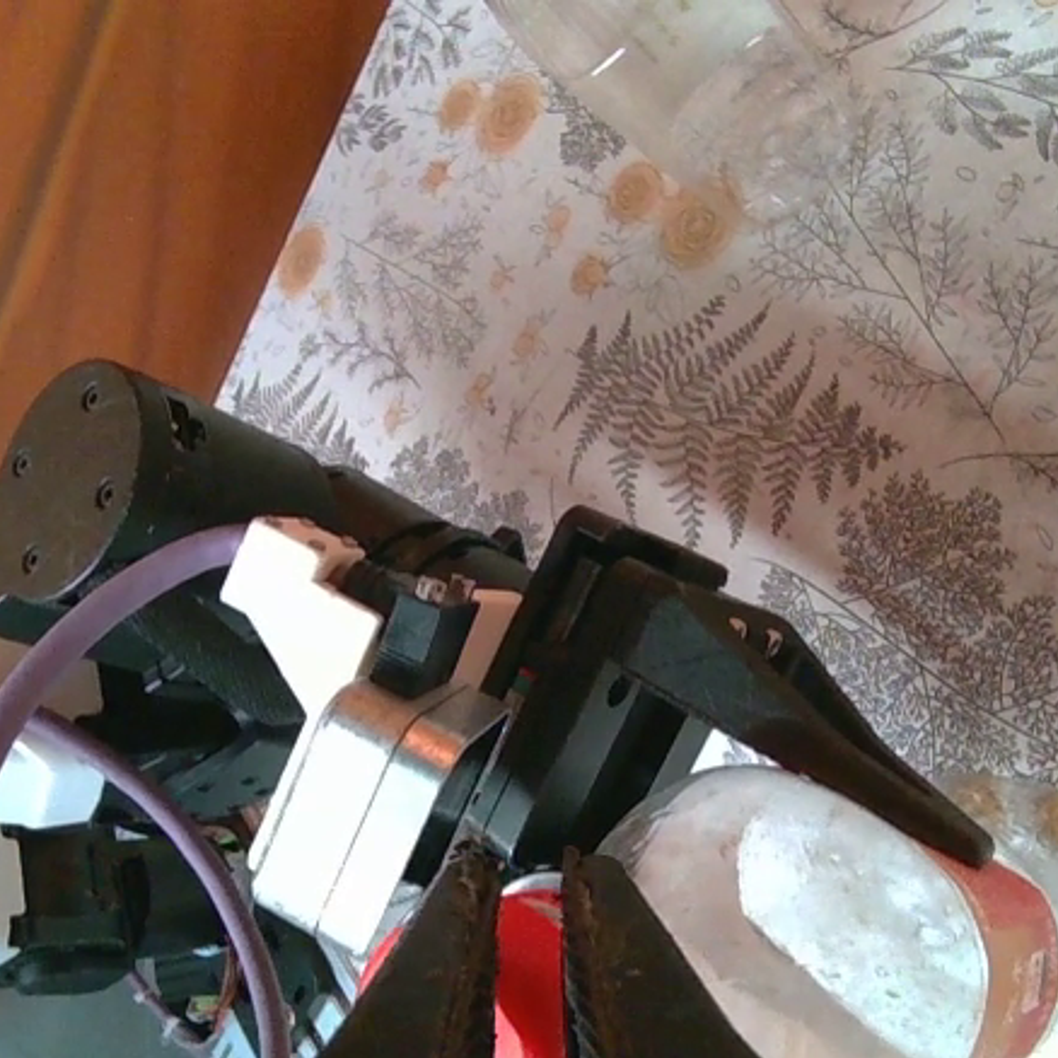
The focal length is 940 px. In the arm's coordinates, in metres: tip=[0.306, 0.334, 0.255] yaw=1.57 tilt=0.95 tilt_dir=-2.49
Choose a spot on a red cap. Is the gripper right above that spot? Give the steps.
Red cap: pixel (532, 1027)
Spot straight below the gripper: (849, 863)
Offset right in the image ≈ 0.001 m
Offset up in the image ≈ -0.011 m
Image right, in the arm's axes = (cos(yaw), sin(yaw)) = (cos(1.57), sin(1.57)) = (0.001, 1.000)
Image up, in the arm's axes = (-sin(yaw), cos(yaw)) = (-1.000, 0.001)
Move = offset right * image right + offset up * image up = 0.001 * (0.001, 1.000) + (-0.011) * (-1.000, 0.001) = (0.011, 0.001) m
New position = tip + move = (0.306, 0.334) + (0.011, 0.001) = (0.317, 0.335) m
Distance to move = sqrt(0.011^2 + 0.001^2) = 0.011 m
Lined up (within 0.02 m)? 0.011 < 0.02, so yes
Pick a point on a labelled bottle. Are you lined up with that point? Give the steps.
Labelled bottle: pixel (824, 945)
Spot straight below the gripper: (849, 863)
Offset right in the image ≈ -0.004 m
Offset up in the image ≈ -0.013 m
Image right, in the arm's axes = (cos(yaw), sin(yaw)) = (cos(1.57), sin(1.57)) = (0.001, 1.000)
Image up, in the arm's axes = (-sin(yaw), cos(yaw)) = (-1.000, 0.001)
Move = offset right * image right + offset up * image up = -0.004 * (0.001, 1.000) + (-0.013) * (-1.000, 0.001) = (0.013, -0.004) m
New position = tip + move = (0.306, 0.334) + (0.013, -0.004) = (0.319, 0.330) m
Distance to move = sqrt(0.013^2 + (-0.004)^2) = 0.014 m
Lined up (within 0.02 m)? 0.014 < 0.02, so yes
